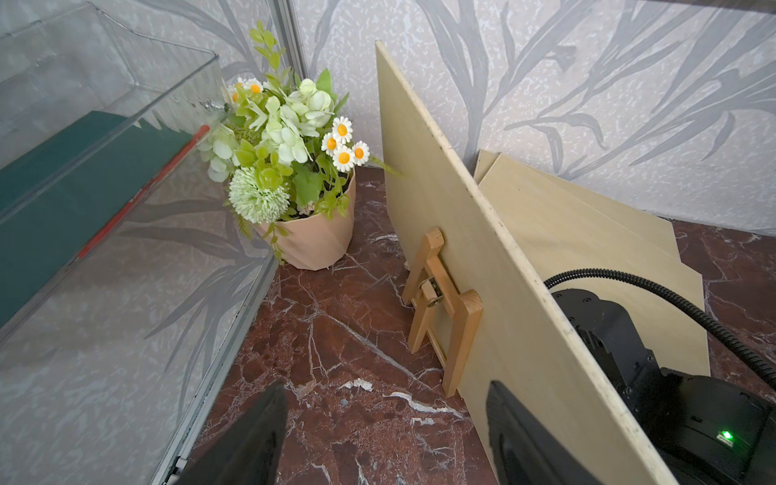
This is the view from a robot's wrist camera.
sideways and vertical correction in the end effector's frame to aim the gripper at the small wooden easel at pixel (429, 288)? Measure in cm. Right 4.8 centimetres, then down 9.4 centimetres
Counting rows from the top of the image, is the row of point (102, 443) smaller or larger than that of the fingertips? Larger
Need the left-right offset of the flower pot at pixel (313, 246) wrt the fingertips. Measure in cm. Left 12.0 centimetres
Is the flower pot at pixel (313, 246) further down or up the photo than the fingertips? Up
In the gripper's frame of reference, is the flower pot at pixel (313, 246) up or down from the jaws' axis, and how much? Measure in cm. Down 12.4 centimetres
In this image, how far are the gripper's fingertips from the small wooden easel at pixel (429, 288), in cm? 21.3 centimetres
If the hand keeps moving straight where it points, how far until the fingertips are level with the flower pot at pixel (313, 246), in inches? 13.2 inches
